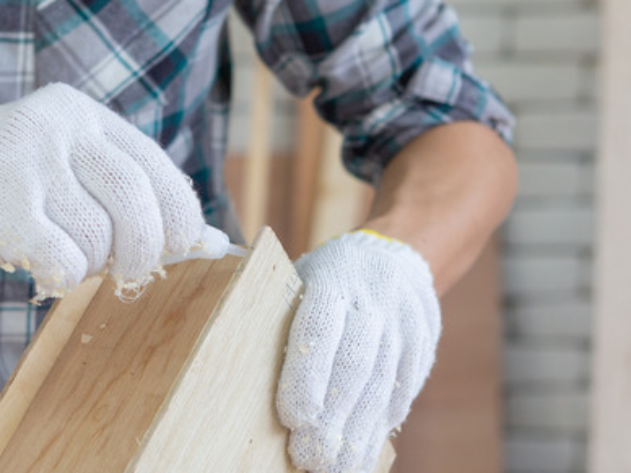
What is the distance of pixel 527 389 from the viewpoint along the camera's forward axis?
7.77 feet

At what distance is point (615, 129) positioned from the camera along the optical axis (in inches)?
78.7

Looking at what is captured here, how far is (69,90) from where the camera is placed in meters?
0.73

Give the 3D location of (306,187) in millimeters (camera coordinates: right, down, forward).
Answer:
(-19, -98, 2119)

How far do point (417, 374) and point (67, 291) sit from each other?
361 mm

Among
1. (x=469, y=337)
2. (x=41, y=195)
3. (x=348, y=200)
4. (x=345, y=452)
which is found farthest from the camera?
(x=469, y=337)

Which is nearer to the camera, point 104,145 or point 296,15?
point 104,145

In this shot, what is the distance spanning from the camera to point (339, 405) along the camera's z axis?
0.86m

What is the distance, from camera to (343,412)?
0.86 m

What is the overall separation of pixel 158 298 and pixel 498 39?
156cm

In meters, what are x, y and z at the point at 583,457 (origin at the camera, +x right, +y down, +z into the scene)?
(0.59, 0.49, 2.39)

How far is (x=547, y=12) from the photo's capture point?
2.24 meters

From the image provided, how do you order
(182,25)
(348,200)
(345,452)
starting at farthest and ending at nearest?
(348,200) > (182,25) > (345,452)

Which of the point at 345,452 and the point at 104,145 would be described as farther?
the point at 345,452

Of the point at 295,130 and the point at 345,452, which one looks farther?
the point at 295,130

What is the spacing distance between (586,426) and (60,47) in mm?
1739

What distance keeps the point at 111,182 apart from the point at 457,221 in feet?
1.74

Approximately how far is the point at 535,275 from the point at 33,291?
1488 mm

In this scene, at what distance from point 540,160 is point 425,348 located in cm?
141

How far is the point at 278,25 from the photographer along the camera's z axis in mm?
1183

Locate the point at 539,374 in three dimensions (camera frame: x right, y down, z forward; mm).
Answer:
(487, 303, 2363)

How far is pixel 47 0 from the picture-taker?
970 millimetres

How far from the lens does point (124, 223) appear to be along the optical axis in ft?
2.33
